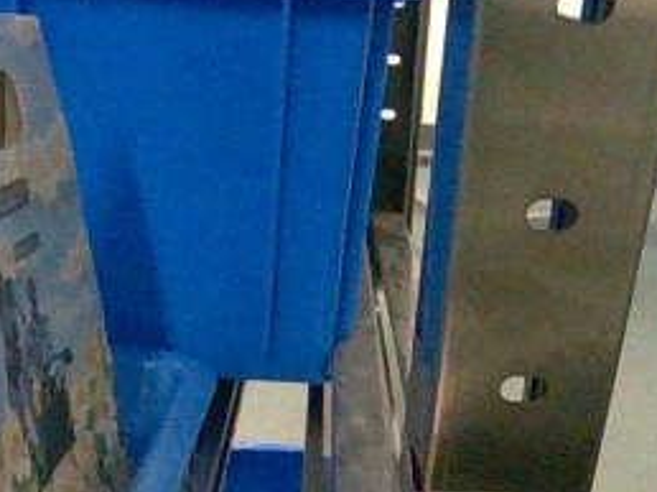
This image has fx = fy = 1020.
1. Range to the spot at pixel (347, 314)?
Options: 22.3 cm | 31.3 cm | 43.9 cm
43.9 cm
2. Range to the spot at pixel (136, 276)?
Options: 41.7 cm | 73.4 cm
41.7 cm
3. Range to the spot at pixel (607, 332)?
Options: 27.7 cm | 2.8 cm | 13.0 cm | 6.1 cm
27.7 cm
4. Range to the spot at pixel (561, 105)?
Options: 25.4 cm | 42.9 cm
25.4 cm
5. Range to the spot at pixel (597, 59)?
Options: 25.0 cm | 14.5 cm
25.0 cm
